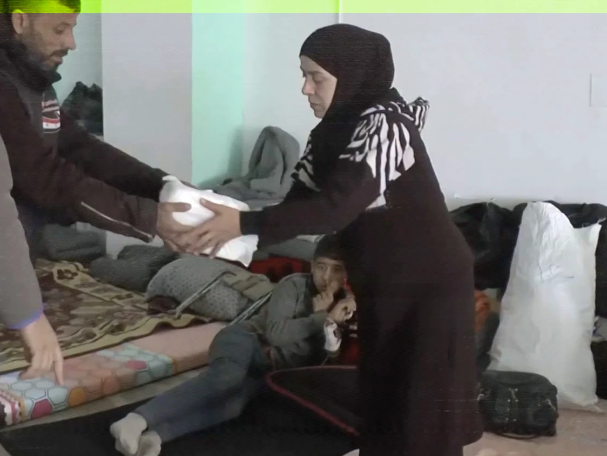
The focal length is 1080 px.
Q1. i need the depth for the dark blanket at pixel column 233, row 445
No need to be exact.
A1. around 3.7 m

Q2. So how far away from us is the black handbag in this picture? No need to be exact.
A2. around 3.6 m

Q3. Give me the depth of the point at column 47, row 423. No need to be exact.
A3. around 3.5 m

Q4. What's the camera's distance to the point at column 157, row 402? No need to be exact.
A4. around 3.7 m

Q5. How far is the black handbag at pixel column 518, row 404 located from the dark blanket at pixel column 233, row 445? No need to be exact.
A5. around 1.0 m

